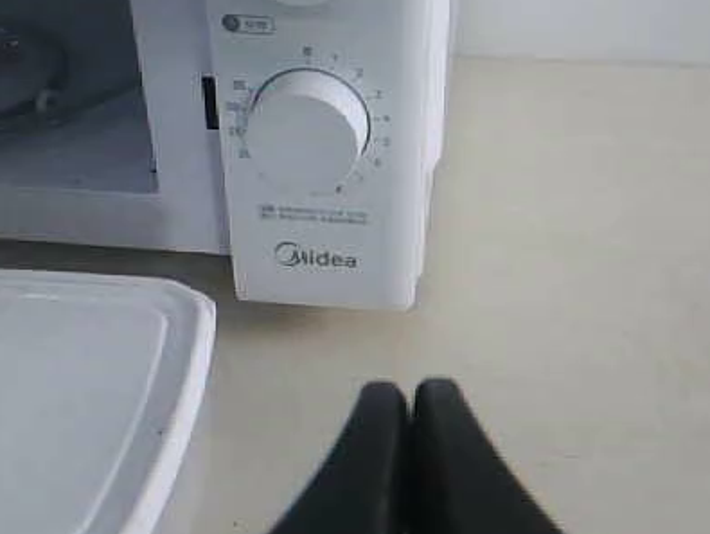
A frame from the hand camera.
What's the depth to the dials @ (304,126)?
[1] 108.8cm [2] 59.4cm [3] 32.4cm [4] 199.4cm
3
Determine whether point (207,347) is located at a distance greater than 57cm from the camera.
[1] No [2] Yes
1
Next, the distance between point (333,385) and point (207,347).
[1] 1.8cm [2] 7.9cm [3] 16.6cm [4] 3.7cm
2
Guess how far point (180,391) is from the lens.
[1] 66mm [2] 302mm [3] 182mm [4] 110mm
2
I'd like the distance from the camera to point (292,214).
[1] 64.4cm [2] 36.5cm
2
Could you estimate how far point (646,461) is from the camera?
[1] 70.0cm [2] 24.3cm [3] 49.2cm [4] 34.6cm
4
